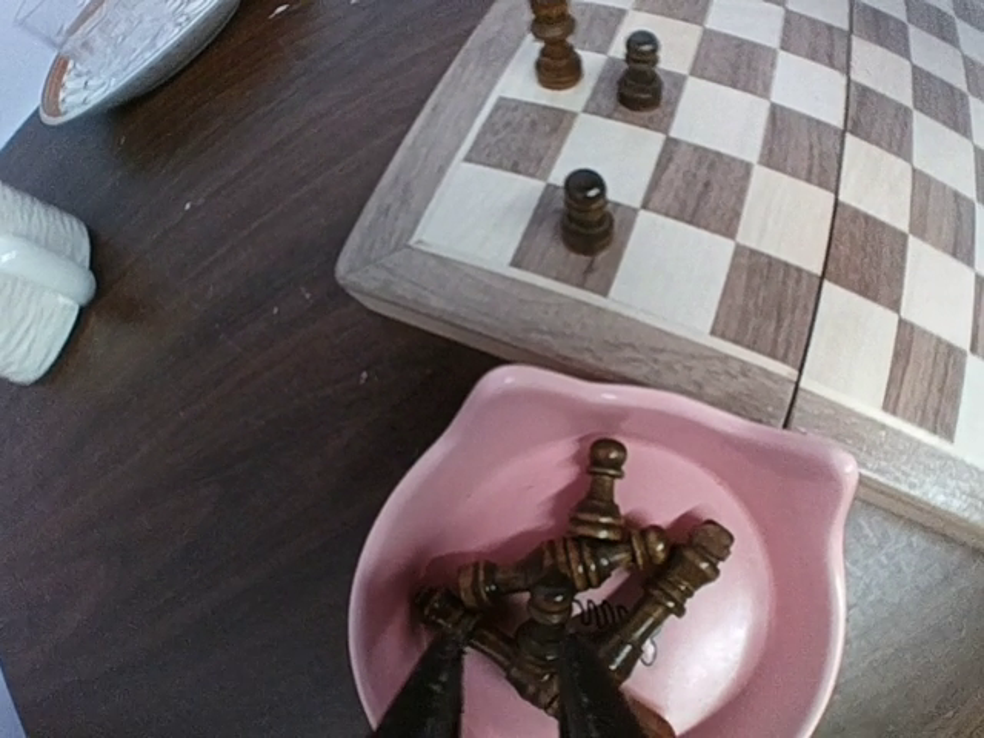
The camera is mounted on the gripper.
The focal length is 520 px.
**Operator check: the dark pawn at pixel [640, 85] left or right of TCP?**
From what I can see, right.

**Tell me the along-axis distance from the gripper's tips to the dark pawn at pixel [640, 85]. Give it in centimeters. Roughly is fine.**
11 cm more.

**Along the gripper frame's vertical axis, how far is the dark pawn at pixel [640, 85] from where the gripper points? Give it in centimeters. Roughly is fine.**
Moving 11 cm up aligns it.

